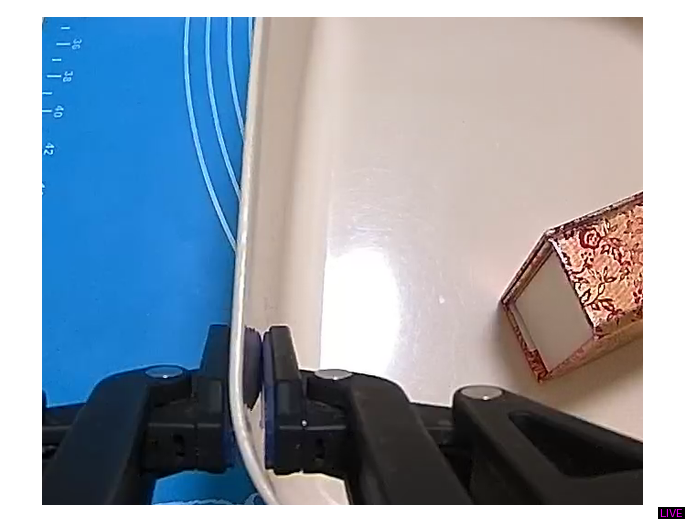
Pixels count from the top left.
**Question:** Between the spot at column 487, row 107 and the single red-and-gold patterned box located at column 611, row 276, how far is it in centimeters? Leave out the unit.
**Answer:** 11.8

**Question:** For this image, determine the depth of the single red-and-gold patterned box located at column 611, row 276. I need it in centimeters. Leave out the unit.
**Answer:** 20.1

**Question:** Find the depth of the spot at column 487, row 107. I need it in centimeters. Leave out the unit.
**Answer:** 29.2

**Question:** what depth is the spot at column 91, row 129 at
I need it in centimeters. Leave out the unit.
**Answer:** 27.3

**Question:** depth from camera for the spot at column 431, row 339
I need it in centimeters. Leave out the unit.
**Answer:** 24.3

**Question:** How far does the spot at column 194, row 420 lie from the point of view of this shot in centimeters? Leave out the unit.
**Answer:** 9.9

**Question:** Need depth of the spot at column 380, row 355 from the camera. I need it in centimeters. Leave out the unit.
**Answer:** 23.8

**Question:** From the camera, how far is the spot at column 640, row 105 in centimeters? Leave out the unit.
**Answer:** 30.1

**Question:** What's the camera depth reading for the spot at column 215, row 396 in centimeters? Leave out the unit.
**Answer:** 10.6

